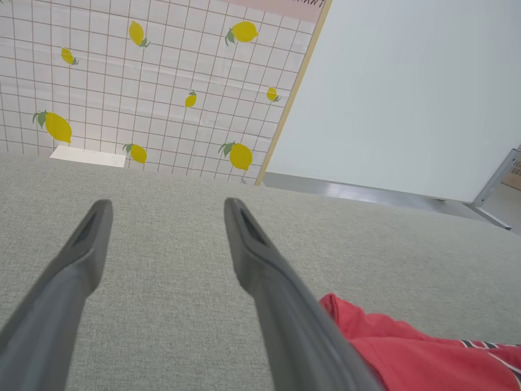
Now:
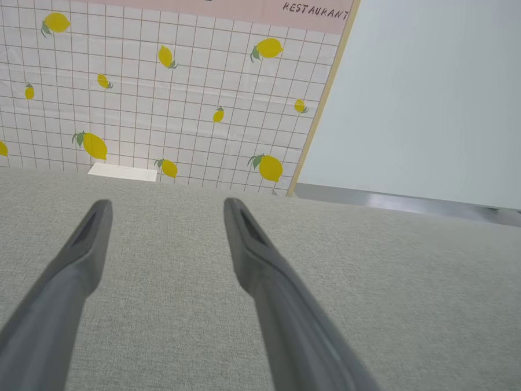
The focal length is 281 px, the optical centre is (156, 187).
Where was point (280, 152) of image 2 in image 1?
[251, 141]
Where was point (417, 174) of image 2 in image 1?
[376, 166]
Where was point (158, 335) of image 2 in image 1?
[123, 346]
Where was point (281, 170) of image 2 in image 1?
[251, 159]
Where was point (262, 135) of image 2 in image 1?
[234, 123]
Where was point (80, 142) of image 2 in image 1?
[41, 123]
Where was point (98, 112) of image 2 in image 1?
[62, 90]
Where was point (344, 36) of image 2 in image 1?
[318, 24]
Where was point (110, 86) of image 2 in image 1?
[75, 61]
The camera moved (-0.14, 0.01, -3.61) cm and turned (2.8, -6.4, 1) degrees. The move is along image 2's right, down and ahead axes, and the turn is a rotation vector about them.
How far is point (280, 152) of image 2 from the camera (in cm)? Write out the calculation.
Same point in image 1: (251, 141)
Lens distortion: small
Corrected for the turn = (251, 141) rotated by (-2.8, 6.4, -1) degrees = (286, 151)
Parallax in x = 286 − 280 = 6 px, too small to triangulate
Estimated depth ≈ 91.7 cm
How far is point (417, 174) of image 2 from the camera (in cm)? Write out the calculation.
Same point in image 1: (376, 166)
Lens distortion: too large to triangulate
Estimated depth ≈ 107.3 cm
